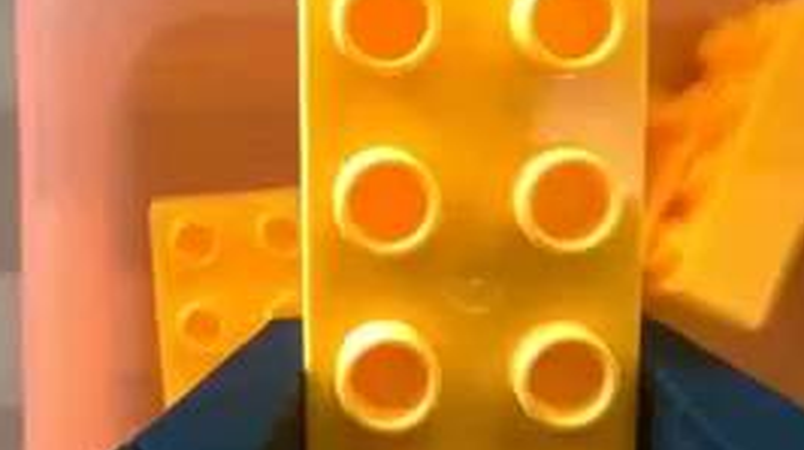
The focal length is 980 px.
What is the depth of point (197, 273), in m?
0.147
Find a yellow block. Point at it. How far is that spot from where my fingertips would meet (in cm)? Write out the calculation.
Where the fingertips would meet: at (458, 354), depth ≈ 10.9 cm
Yellow block: at (476, 34), depth ≈ 8.7 cm
Ahead = object depth - fingertip depth = 8.7 - 10.9 = -2.2 cm
Right of the fingertips ≈ -0.1 cm
Down from the fingertips ≈ -3.2 cm
Total distance = √(ahead² + right² + down²) = √((-2.2)² + (-0.1)² + (-3.2)²) = 3.9 cm
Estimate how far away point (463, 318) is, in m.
0.089
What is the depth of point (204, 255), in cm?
14.8
